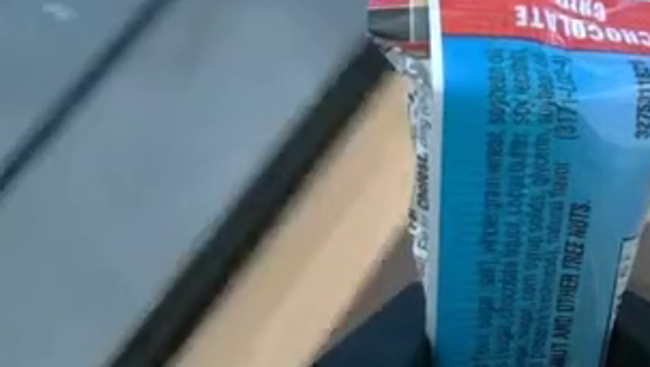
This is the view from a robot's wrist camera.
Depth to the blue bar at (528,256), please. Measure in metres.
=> 0.075
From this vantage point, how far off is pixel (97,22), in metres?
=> 2.024
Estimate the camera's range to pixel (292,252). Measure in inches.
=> 14.7
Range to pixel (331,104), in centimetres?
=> 39.9
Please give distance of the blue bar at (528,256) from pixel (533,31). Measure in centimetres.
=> 2.5
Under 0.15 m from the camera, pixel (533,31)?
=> yes
